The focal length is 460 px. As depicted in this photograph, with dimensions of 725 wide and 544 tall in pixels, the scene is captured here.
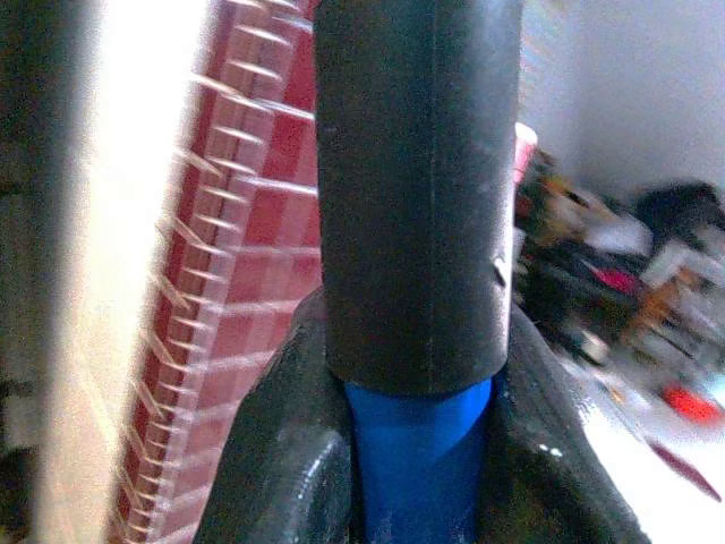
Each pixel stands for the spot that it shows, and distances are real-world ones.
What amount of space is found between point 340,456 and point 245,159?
0.742ft

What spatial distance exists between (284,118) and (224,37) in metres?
0.051

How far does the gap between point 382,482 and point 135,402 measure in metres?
0.370

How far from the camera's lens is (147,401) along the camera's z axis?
1.160ft

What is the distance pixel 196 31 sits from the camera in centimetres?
28.4

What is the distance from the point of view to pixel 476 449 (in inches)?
2.46

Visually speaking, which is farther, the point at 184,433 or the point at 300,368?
the point at 184,433

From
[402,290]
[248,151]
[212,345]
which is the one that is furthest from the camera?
[212,345]

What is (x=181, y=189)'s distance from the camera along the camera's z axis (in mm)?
291

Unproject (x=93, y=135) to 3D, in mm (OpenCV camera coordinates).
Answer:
(-286, -141, 480)

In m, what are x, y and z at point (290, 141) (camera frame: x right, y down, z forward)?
(-0.043, -0.075, 0.268)

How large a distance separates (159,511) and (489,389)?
0.392 metres

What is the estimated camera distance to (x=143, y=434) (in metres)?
0.361

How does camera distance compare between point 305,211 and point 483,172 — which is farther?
point 305,211

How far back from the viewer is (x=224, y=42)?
9.54 inches

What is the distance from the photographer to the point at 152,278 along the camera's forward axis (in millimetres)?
340

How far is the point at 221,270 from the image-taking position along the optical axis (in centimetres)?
28.5

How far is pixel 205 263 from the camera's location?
27.9 cm

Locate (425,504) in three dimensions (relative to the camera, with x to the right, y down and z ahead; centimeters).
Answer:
(0.8, 3.3, 6.3)

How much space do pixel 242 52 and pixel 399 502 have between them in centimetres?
23.4

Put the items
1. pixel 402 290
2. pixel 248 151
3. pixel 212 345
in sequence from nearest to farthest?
pixel 402 290 < pixel 248 151 < pixel 212 345

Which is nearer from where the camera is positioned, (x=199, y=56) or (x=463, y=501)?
(x=463, y=501)
